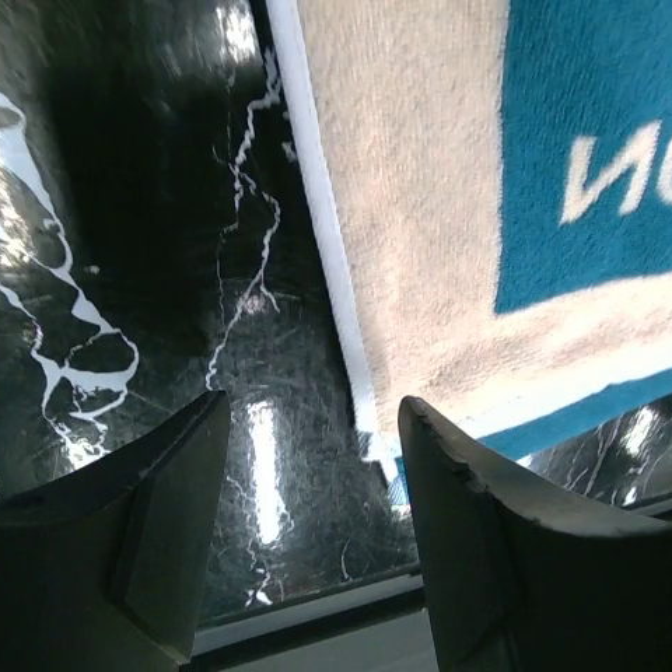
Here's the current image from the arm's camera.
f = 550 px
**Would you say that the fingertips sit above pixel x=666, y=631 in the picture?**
yes

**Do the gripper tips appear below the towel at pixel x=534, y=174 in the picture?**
yes

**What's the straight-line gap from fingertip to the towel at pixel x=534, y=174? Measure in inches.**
3 in

